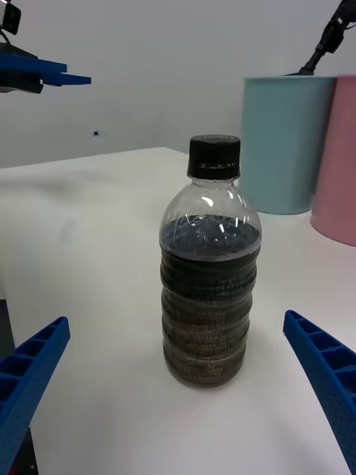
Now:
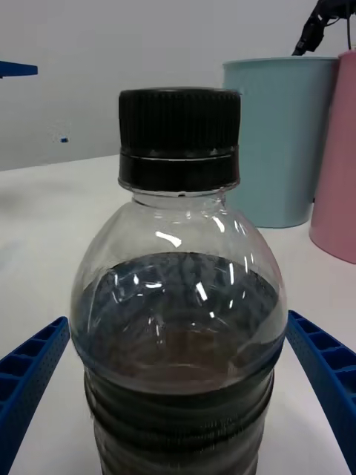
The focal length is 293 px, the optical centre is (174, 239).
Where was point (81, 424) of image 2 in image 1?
[140, 328]
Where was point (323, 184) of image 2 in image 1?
[320, 179]
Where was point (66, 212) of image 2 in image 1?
[109, 198]
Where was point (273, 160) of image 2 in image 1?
[281, 159]
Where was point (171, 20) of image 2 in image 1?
[198, 19]
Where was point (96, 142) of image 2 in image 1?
[125, 135]
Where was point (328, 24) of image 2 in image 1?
[347, 27]
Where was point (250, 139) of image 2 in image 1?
[262, 141]
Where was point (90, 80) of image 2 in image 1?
[120, 78]
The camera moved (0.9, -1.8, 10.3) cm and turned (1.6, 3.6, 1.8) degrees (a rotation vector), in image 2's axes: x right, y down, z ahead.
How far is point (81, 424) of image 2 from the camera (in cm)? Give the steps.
In image 1: (140, 328)
Lens distortion: too large to triangulate
Depth ~ 17.8 cm
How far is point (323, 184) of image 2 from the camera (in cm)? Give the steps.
In image 1: (320, 179)
Lens distortion: small
Without the rotation = (320, 179) rotated by (-1.6, -3.6, -1.8) degrees = (295, 185)
Shift in x = 295 - 323 = -28 px
Pixels from centre = 295 - 174 = 121 px
Depth = (focal length * move right - pixels from centre * move ahead) / shift = (293 * 0.9 - 121 * 10.3) / (-28) = (263.7 - 1246.3) / (-28) = -982.6 / (-28) = 35.1 cm
